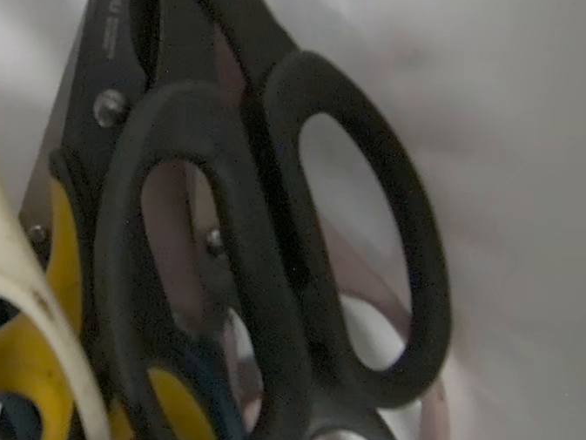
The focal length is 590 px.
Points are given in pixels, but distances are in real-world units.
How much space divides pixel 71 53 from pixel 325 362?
0.251ft

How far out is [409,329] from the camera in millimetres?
136

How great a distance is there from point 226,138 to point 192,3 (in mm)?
25

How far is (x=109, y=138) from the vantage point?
0.337ft

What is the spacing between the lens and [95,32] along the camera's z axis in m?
0.104

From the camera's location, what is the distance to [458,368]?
0.153m

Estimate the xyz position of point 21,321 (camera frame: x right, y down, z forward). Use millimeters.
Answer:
(-45, 17, 93)

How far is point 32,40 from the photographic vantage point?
119 millimetres

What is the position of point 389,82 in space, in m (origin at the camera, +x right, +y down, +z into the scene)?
(0.019, -0.028, 0.137)

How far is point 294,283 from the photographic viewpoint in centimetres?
11.3

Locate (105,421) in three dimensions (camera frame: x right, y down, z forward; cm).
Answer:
(-2.9, 2.9, 9.0)

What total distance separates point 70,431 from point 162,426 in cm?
1.5

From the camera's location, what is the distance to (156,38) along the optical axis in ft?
0.347

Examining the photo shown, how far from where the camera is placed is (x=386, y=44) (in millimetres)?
136

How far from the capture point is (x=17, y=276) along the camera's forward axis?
7.7cm
